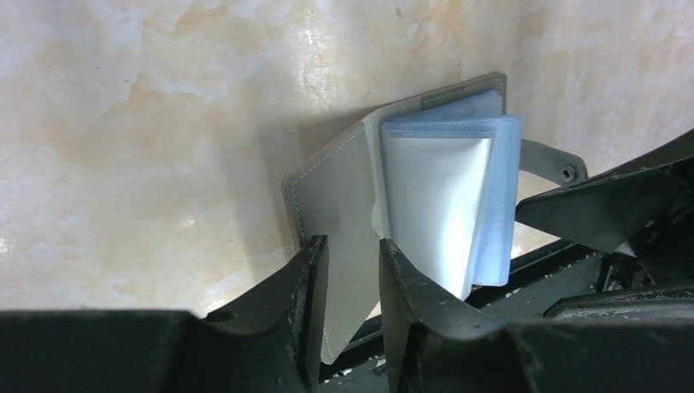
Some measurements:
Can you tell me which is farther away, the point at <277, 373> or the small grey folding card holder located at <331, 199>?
small grey folding card holder located at <331, 199>
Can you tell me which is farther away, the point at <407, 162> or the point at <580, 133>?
point at <580, 133>
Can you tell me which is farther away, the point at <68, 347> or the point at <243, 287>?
point at <243, 287>
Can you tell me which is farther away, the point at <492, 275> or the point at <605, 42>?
point at <605, 42>
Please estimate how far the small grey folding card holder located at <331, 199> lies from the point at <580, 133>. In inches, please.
8.3
